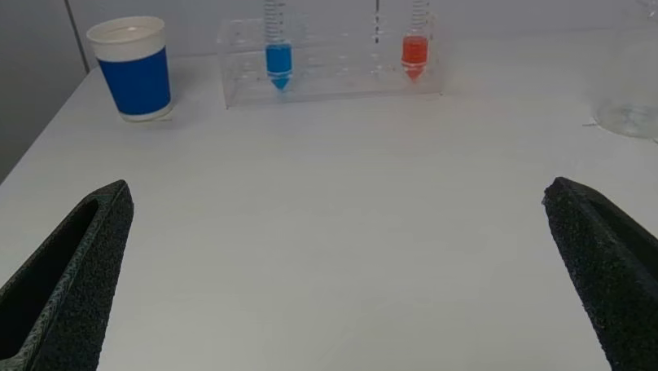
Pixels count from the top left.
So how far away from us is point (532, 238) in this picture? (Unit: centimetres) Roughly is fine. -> It's 38 centimetres away.
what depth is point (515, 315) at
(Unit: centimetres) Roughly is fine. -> Approximately 32 centimetres.
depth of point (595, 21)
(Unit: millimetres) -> Point (595, 21) sits about 739 millimetres away.
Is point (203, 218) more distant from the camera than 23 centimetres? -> Yes
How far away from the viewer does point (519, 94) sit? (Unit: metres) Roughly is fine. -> Maybe 0.58 metres.
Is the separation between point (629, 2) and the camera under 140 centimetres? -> Yes
